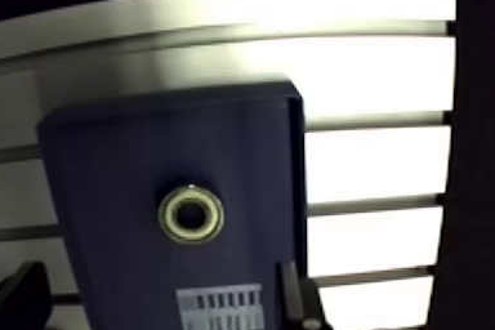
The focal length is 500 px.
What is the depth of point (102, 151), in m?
0.247
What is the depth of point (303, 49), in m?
0.233
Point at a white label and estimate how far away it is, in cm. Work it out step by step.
Pixel: (221, 310)
Opposite edges: (181, 313), (261, 307)
Apparent size = √((261 − 181)² + (313 − 307)²) = 80 px
Real size ≈ 4.9 cm
Depth = focal length × real size ÷ apparent size = 500 × 4.9 ÷ 80 = 30.6 cm
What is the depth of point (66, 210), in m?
0.251
